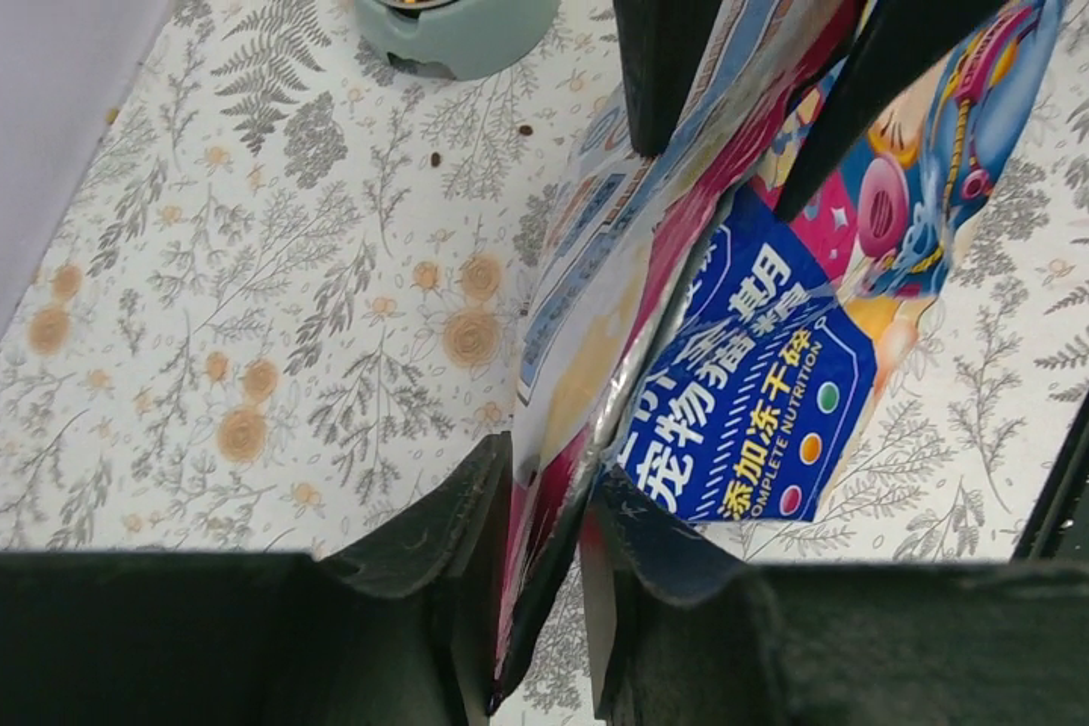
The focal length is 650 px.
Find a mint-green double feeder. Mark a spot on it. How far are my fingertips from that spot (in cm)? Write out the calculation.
Where the fingertips would meet: pixel (541, 451), depth ≈ 14.9 cm
Mint-green double feeder: pixel (469, 37), depth ≈ 43.0 cm
Forward = object depth − fingertip depth = 43.0 − 14.9 = 28.1 cm
Right of the fingertips ≈ -5.2 cm
Down from the fingertips ≈ -24.0 cm
Total distance = √(forward² + right² + down²) = √(28.1² + (-5.2)² + (-24.0)²) = 37.3 cm
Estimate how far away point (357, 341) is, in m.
0.451
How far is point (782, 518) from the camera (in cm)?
23.0
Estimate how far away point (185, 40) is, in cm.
52.4
